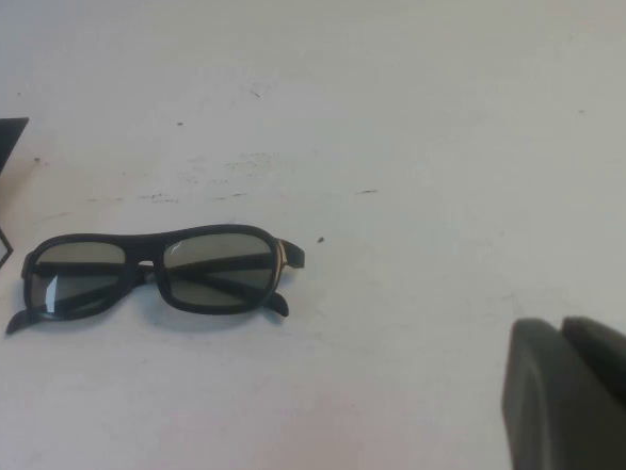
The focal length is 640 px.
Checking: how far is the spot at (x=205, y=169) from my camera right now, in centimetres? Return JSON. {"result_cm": 41.2}
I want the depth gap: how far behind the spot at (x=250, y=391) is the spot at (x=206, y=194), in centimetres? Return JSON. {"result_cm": 11.3}
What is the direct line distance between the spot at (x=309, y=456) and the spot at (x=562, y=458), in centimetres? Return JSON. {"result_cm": 19.1}
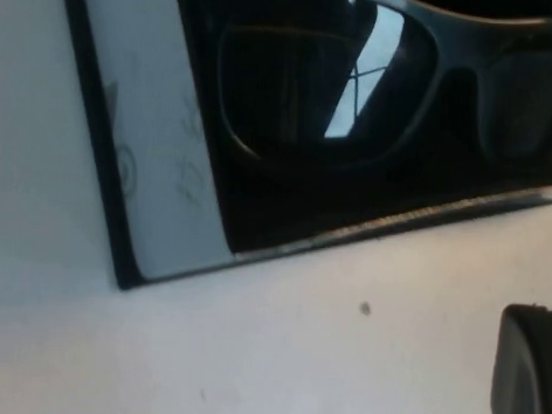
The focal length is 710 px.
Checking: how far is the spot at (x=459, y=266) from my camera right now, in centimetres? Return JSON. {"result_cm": 20.5}
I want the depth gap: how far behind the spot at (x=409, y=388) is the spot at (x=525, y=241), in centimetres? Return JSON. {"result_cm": 4.2}
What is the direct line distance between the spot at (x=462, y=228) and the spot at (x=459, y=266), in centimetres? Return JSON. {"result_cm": 1.2}
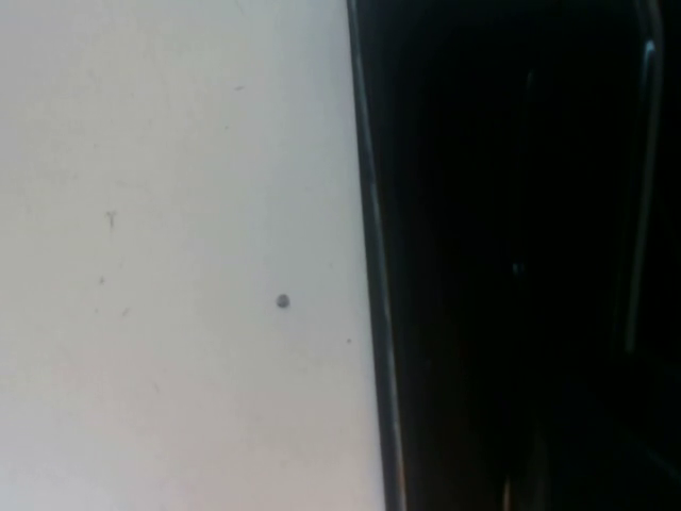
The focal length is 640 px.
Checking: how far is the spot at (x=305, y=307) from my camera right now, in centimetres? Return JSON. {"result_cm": 15.4}
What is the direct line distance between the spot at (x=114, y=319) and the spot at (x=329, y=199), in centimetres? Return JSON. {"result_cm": 6.3}
